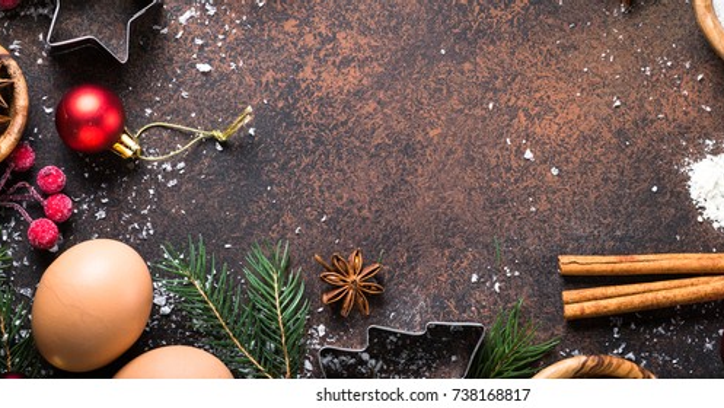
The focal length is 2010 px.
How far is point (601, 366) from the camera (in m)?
0.82
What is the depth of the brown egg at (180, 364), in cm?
81.8
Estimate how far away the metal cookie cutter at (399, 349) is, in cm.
85.9
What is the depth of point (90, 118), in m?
0.85
